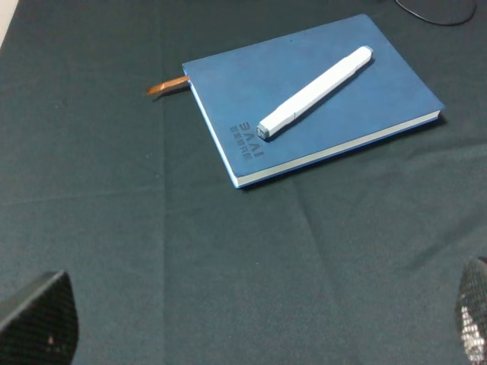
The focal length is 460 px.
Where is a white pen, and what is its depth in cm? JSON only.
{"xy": [347, 66], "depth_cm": 44.1}
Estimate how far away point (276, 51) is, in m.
0.472
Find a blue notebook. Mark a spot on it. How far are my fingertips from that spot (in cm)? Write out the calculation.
Where the fingertips would meet: at (260, 297), depth ≈ 12.4 cm
Blue notebook: at (240, 84), depth ≈ 44.6 cm
Forward = object depth - fingertip depth = 44.6 - 12.4 = 32.2 cm
Right of the fingertips ≈ -1.0 cm
Down from the fingertips ≈ -12.8 cm
Distance = √(forward² + right² + down²) = √(32.2² + (-1.0)² + (-12.8)²) = 34.7 cm
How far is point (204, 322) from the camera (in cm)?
33.5
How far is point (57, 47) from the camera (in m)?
0.506
